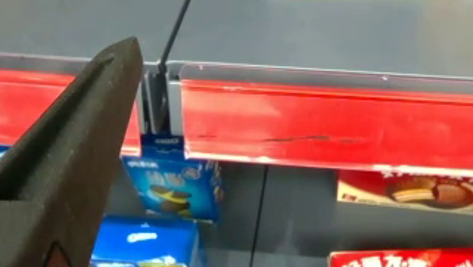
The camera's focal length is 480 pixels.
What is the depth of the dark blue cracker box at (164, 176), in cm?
54.3
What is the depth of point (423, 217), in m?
0.60
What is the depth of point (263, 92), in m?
0.22
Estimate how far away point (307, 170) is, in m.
0.65
